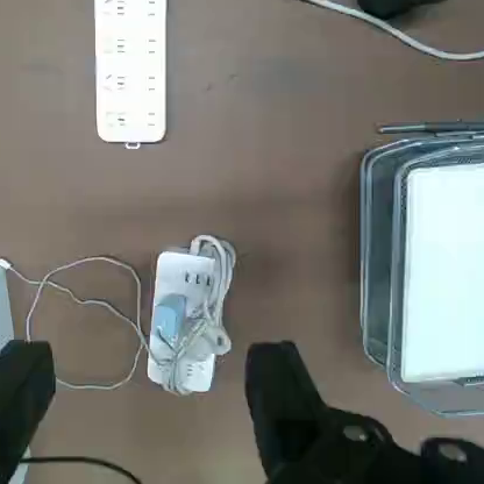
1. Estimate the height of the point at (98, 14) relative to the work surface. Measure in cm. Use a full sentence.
The point at (98, 14) is 1.8 cm above the work surface.
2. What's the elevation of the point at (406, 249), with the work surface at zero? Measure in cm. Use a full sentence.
Relative to the work surface, the height of the point at (406, 249) is 16.2 cm.
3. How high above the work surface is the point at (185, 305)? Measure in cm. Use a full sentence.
Relative to the work surface, the height of the point at (185, 305) is 4.3 cm.
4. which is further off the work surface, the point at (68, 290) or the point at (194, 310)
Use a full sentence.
Of the point at (68, 290) and the point at (194, 310), the point at (194, 310) is higher.
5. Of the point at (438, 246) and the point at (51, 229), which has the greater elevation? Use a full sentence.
Of the point at (438, 246) and the point at (51, 229), the point at (438, 246) is higher.
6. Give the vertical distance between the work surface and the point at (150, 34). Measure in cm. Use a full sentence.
Relative to the work surface, the height of the point at (150, 34) is 2.0 cm.
